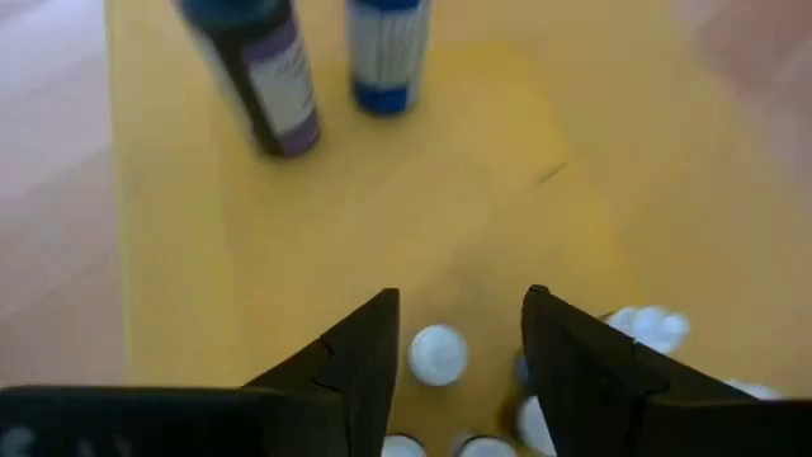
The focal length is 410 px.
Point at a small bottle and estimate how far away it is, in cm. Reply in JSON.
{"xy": [246, 33], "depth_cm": 12.0}
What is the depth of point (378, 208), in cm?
18.0
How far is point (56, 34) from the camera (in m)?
0.201
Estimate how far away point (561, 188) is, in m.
0.191
